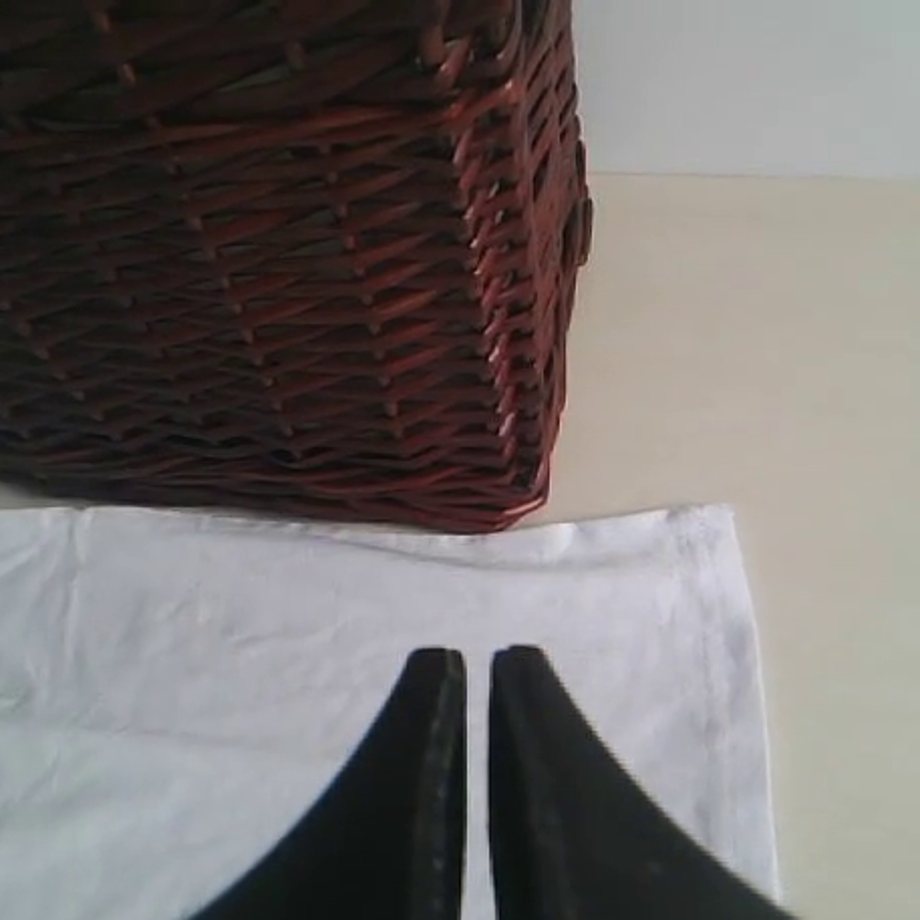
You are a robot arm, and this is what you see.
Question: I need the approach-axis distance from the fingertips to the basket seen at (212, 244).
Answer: 206 mm

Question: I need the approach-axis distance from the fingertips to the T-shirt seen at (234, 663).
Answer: 243 mm

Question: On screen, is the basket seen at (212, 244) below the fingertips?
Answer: no

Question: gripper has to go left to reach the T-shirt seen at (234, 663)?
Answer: yes

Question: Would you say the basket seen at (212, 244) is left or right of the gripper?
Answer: left

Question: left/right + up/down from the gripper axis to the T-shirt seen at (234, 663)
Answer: left by 93 mm and down by 148 mm

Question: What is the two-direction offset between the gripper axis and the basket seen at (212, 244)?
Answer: left by 78 mm and up by 25 mm

